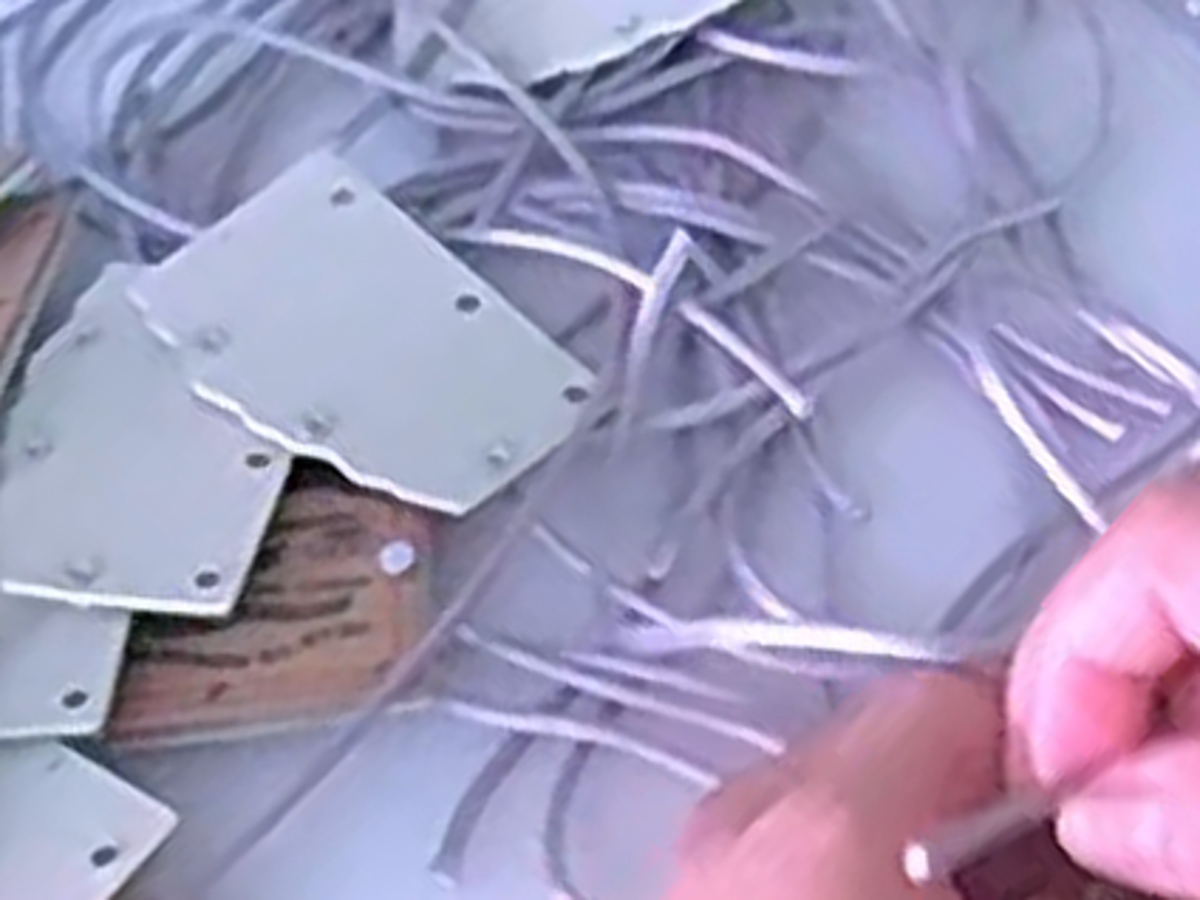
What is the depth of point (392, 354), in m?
0.407
